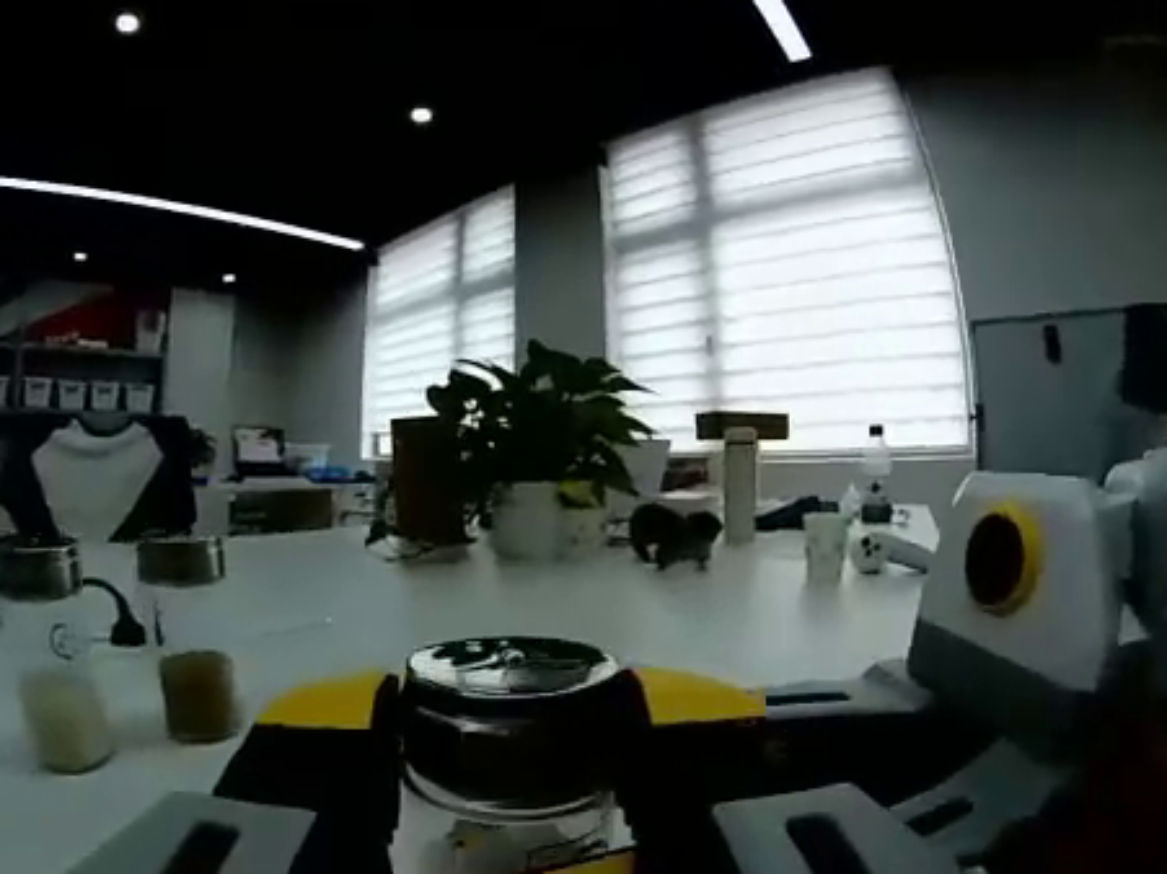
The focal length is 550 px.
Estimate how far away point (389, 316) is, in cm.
419.8
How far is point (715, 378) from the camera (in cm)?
234.7
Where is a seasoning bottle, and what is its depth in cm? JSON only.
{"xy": [182, 570], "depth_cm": 24.9}
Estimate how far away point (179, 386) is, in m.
4.330
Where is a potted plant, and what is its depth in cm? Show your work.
Location: (544, 427)
Edge pixels: (460, 475), (632, 418)
Apparent size = sqrt((632 - 460)^2 + (475 - 418)^2) = 181 px
Actual size ≈ 30.6 cm
Depth = focal length * actual size / apparent size = 550 * 30.6 / 181 = 93.0 cm
